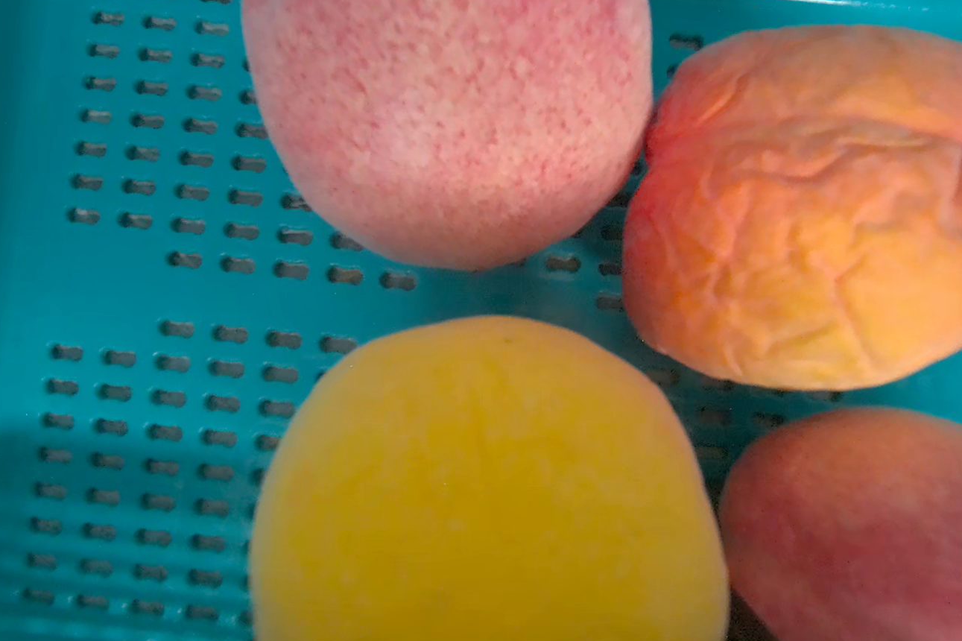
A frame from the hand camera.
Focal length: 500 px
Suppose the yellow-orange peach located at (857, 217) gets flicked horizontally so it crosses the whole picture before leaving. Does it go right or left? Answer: Left
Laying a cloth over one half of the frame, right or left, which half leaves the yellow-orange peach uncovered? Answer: Left
